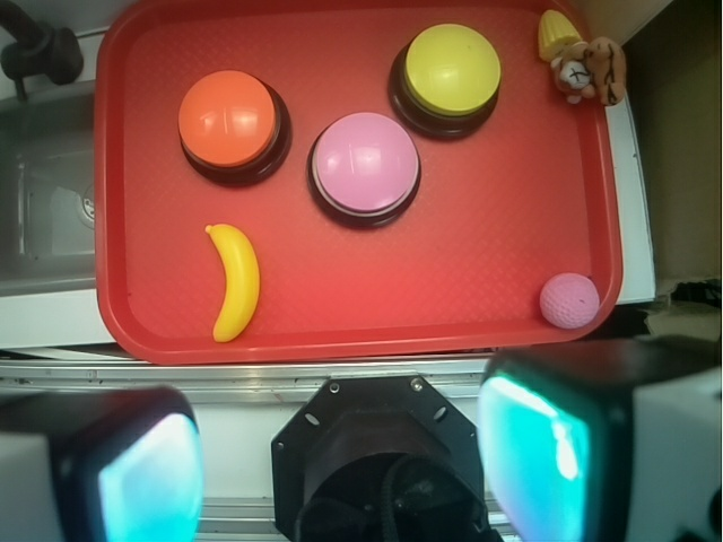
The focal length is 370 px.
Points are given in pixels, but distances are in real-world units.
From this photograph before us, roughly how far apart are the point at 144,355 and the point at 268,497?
5.73 inches

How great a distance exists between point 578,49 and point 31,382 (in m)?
0.519

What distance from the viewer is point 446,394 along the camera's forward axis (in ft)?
0.933

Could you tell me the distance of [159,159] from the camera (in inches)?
11.50

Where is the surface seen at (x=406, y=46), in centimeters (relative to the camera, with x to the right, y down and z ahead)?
(4.8, -17.6, 27.8)

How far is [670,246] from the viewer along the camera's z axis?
0.292m

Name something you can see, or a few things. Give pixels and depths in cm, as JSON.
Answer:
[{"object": "yellow button", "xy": [452, 70], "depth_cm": 26.4}, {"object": "orange button", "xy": [228, 120], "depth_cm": 26.0}, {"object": "pink button", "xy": [366, 164], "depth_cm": 26.3}, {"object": "smooth curved yellow toy banana", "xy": [237, 282], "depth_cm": 27.1}, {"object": "red tray", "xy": [475, 259], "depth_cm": 29.4}]

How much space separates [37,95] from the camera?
299mm

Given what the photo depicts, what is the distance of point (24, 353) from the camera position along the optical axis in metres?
0.287

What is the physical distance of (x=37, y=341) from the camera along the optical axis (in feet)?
0.944

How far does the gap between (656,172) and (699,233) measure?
0.216ft

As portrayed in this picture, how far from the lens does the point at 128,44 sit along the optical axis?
293mm

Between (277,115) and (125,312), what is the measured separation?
190 millimetres

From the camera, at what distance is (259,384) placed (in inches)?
11.17

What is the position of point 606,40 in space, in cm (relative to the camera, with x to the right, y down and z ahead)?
(20.9, -18.8, 27.0)
